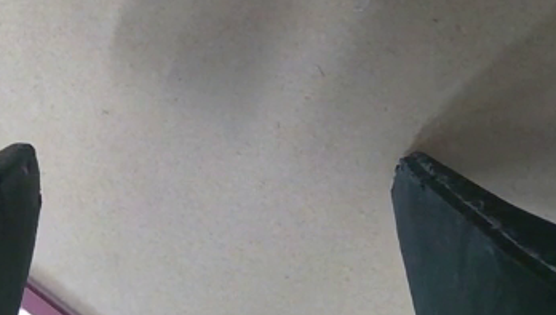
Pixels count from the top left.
(1) Compute the depth of the spot at pixel column 245, row 263 in camera coordinates.
Solution: 7.8 inches, roughly.
(2) Give me the range from the camera to the spot at pixel column 179, row 221.
Solution: 7.8 inches from the camera.
(3) Is the spot at pixel column 64, row 312 or the spot at pixel column 342, row 231 the nearer one?
Solution: Looks like the spot at pixel column 342, row 231.
(4) please estimate depth for the spot at pixel column 345, row 138
Solution: About 6.1 inches.
(5) Estimate the distance between the camera and the spot at pixel column 384, row 306.
Solution: Around 7.4 inches.
(6) How far does the camera sit from the spot at pixel column 475, row 61?
Solution: It's 5.1 inches away.
